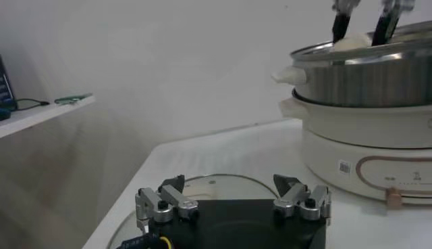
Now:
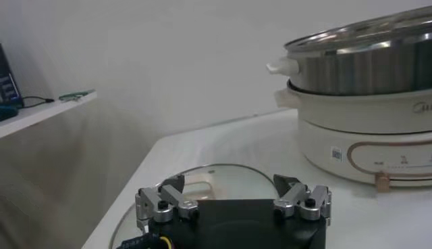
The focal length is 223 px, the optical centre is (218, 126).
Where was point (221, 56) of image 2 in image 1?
[223, 63]
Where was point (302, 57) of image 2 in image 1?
[309, 67]
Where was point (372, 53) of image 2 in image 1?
[383, 64]
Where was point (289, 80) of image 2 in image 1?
[294, 90]
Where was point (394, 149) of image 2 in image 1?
[406, 164]
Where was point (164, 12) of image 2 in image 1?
[166, 17]
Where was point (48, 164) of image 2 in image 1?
[41, 168]
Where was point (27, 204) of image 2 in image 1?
[16, 210]
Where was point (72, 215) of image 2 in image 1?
[63, 223]
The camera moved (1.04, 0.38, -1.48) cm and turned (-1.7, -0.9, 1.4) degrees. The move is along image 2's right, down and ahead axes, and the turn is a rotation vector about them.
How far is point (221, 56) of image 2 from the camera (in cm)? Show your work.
Match in image 1: (223, 63)
Lens distortion: small
Corrected for the turn = (223, 63) rotated by (1.7, 0.9, -1.4) degrees = (225, 56)
Shift in x = 225 - 221 = 4 px, too small to triangulate
Depth ≈ 67.5 cm
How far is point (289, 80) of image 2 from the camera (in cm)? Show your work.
Match in image 1: (294, 90)
Lens distortion: small
Corrected for the turn = (294, 90) rotated by (1.7, 0.9, -1.4) degrees = (297, 81)
Shift in x = 297 - 289 = 8 px, too small to triangulate
Depth ≈ 42.5 cm
